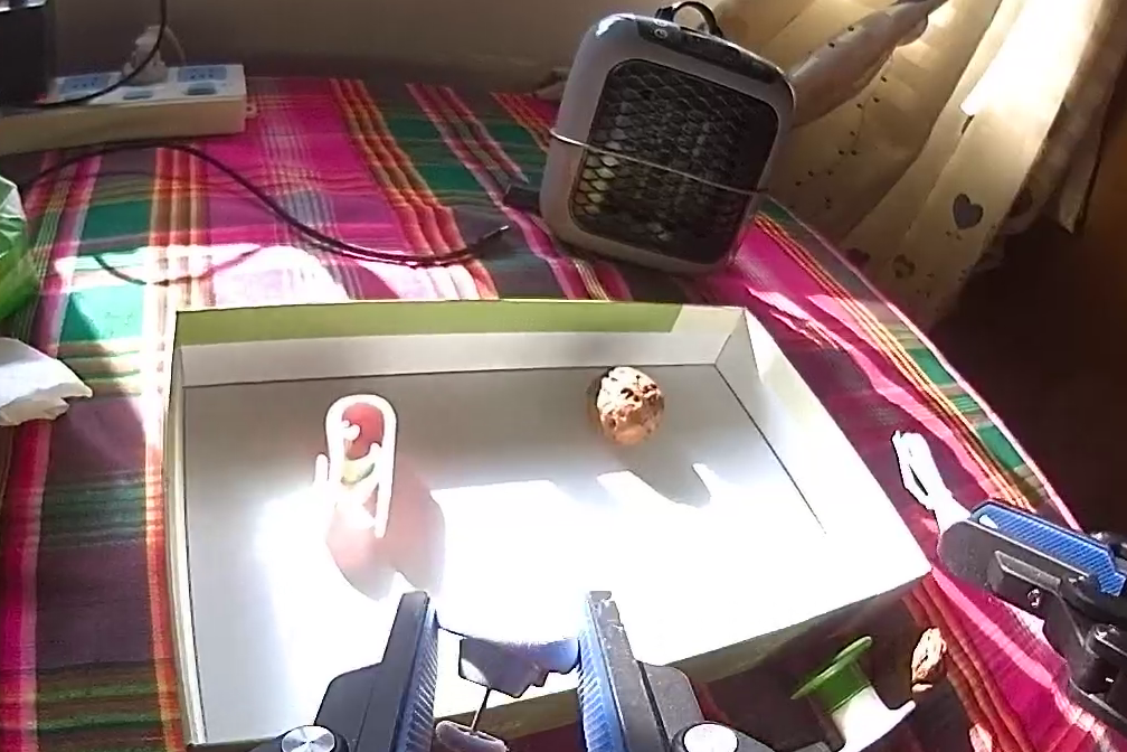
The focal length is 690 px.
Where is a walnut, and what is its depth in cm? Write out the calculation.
Position in the image: (625, 397)
Edges: (609, 371), (647, 437)
Span in the image = √((647 - 609)² + (437 - 371)²) = 76 px
Actual span ≈ 2.9 cm
Distance = focal length · actual span / span in the image = 690 · 2.9 / 76 = 26.3 cm
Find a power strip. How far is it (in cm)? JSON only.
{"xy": [202, 100], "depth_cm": 35.7}
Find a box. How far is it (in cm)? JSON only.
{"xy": [742, 524], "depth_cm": 25.1}
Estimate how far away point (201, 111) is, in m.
0.36
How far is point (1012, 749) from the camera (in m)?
0.20
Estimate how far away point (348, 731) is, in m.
0.08
